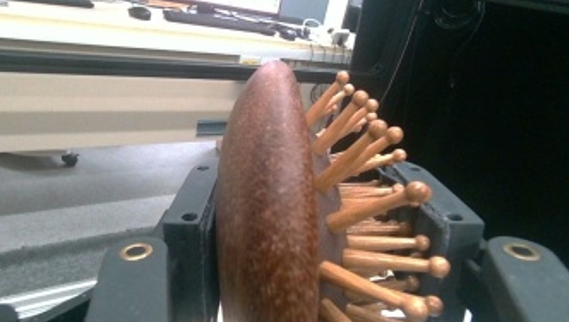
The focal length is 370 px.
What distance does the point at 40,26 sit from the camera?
0.961 metres

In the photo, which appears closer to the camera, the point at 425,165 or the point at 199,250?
the point at 199,250

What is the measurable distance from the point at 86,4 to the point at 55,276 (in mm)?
899

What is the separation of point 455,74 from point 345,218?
143.7 cm

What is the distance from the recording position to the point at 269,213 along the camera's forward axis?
67mm

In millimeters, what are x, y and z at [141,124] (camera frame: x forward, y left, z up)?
(1298, 510, 131)

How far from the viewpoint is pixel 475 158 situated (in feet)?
4.335

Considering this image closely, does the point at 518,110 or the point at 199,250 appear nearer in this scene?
the point at 199,250

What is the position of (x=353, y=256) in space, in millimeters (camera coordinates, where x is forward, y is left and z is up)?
(91, -17, -23)

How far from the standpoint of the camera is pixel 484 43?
4.100 feet

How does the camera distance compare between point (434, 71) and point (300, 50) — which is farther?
point (300, 50)

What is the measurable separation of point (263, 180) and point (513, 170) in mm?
1360

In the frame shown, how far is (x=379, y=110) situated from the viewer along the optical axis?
1346mm

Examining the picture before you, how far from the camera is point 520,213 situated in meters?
1.203

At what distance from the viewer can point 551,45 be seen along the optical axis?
3.511ft

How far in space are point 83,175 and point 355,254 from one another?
1788 mm

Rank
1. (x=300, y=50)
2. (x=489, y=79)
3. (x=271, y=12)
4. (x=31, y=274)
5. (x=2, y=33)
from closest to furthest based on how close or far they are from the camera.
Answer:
(x=2, y=33), (x=31, y=274), (x=489, y=79), (x=300, y=50), (x=271, y=12)

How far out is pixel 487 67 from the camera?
49.31 inches

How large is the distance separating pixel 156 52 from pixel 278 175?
48.08 inches

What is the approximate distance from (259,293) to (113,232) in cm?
144.9

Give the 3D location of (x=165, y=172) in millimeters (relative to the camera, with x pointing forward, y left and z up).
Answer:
(1788, 583, -55)

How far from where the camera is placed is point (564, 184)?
3.571 ft

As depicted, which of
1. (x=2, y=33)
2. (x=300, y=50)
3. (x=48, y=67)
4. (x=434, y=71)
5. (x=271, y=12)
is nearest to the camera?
(x=48, y=67)
